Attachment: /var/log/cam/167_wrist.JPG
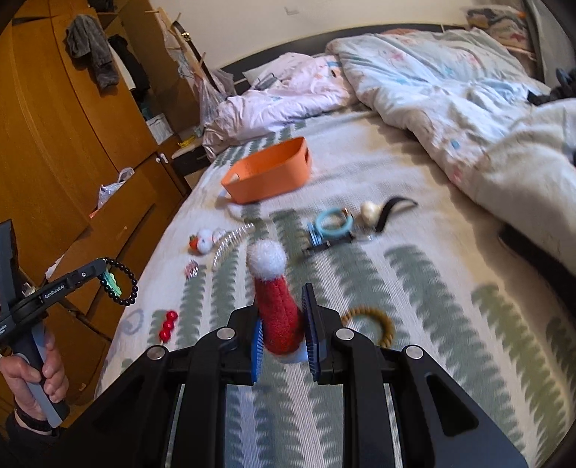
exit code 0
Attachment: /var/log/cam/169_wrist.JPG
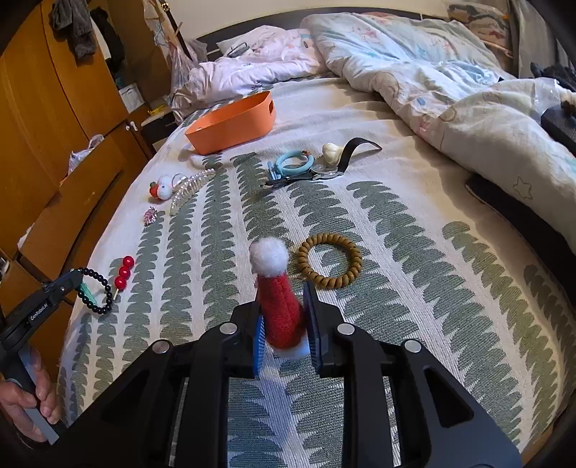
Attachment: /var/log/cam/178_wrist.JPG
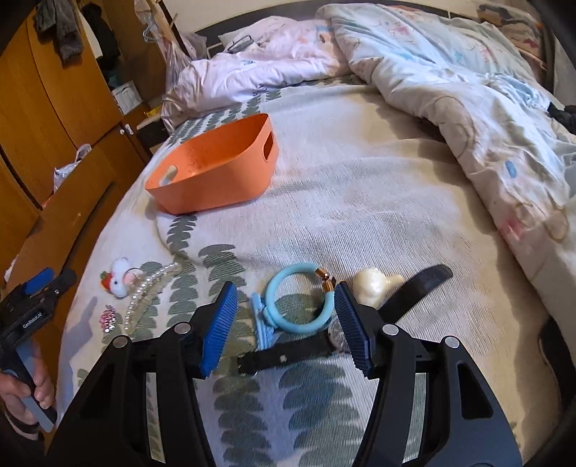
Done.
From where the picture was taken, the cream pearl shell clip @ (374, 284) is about 0.151m away.
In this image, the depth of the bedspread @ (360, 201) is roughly 0.233m.
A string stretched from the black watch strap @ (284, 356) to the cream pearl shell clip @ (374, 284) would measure 0.084m.
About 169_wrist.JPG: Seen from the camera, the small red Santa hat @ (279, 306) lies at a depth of 0.093m.
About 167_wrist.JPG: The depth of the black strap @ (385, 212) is 0.295m.
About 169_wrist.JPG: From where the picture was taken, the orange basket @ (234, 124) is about 0.390m away.
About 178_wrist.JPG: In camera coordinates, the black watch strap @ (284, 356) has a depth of 0.142m.
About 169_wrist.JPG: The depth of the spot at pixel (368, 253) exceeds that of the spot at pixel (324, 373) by 0.125m.
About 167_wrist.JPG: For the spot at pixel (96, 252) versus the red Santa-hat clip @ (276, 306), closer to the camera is the red Santa-hat clip @ (276, 306).
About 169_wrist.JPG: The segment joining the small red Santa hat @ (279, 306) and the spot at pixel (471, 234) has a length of 0.219m.
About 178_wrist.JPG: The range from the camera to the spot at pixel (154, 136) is 1.196m.
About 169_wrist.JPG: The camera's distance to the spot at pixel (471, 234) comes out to 0.175m.
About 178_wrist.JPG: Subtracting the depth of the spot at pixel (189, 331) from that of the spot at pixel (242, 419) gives 0.045m.
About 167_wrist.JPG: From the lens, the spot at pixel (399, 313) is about 0.203m away.
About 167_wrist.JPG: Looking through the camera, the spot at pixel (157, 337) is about 0.293m away.
